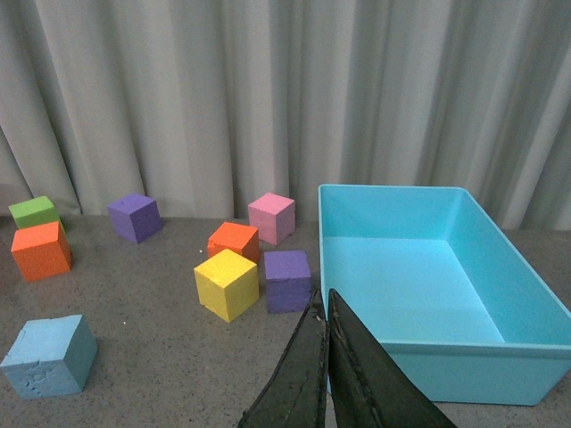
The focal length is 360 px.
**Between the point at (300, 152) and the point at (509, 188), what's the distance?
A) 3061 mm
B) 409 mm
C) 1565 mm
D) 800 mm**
B)

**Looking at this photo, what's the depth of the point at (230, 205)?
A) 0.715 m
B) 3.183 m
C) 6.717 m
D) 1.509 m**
A)

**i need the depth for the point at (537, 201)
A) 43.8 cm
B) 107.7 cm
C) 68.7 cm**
C)

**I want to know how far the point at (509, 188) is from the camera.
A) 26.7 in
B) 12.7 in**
A)

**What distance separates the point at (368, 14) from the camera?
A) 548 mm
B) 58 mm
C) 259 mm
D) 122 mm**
A)

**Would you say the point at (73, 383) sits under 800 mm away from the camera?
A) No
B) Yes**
B)

